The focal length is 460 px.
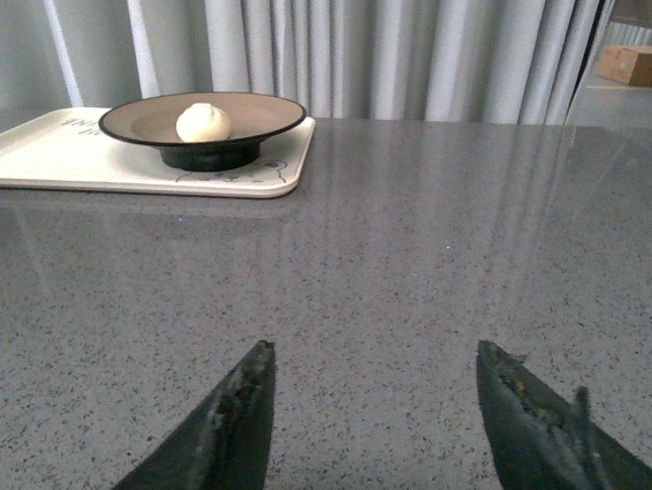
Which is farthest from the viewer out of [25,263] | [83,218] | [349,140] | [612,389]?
[349,140]

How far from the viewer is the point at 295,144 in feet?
1.943

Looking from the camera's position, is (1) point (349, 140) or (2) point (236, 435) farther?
(1) point (349, 140)

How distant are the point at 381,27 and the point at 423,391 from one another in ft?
1.914

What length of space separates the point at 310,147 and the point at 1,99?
55.7cm

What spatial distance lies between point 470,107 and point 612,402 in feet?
1.951

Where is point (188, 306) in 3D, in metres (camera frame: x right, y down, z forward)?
(-0.090, 0.040, 0.299)

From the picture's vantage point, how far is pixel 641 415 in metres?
0.225

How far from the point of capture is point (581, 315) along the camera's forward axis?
295mm

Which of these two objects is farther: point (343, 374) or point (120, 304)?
point (120, 304)

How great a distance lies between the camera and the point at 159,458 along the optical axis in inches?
2.56

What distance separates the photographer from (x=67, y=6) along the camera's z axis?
65.8cm

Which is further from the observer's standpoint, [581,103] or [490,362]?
[581,103]

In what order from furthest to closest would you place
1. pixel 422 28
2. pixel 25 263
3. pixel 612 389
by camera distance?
pixel 422 28, pixel 25 263, pixel 612 389

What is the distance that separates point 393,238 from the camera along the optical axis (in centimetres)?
38.3

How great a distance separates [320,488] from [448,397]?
0.082 metres

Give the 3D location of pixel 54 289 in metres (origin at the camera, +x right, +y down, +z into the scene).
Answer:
(-0.187, 0.031, 0.315)

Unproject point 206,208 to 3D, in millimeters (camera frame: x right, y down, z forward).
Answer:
(-111, -34, 431)

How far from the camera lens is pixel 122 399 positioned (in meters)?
0.231

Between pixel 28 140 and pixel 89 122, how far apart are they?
0.097 metres

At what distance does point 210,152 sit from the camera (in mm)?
481

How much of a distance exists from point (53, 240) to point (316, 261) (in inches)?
8.62

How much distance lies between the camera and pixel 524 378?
0.265 feet
